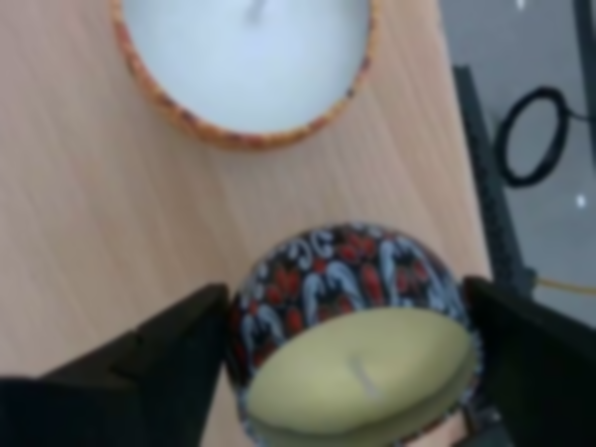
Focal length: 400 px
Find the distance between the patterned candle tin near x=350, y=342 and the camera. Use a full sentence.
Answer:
In camera coordinates, the patterned candle tin near x=350, y=342 has a depth of 9.0 cm.
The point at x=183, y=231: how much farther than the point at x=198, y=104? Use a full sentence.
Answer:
Relative to the camera, the point at x=183, y=231 is deeper than the point at x=198, y=104 by 4.1 cm.
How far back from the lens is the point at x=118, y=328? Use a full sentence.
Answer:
From the lens, the point at x=118, y=328 is about 13.2 cm away.
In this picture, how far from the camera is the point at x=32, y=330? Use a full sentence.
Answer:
Judging by eye, the point at x=32, y=330 is 12.6 cm from the camera.
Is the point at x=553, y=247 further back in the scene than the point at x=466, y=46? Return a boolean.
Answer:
true
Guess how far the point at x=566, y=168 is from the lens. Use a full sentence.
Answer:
The point at x=566, y=168 is at a depth of 136.0 cm.
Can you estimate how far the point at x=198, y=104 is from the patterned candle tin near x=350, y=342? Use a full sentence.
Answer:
The direct distance between the patterned candle tin near x=350, y=342 and the point at x=198, y=104 works out to 6.3 cm.
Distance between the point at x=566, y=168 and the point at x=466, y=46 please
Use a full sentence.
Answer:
The segment joining the point at x=566, y=168 and the point at x=466, y=46 has a length of 57.2 cm.
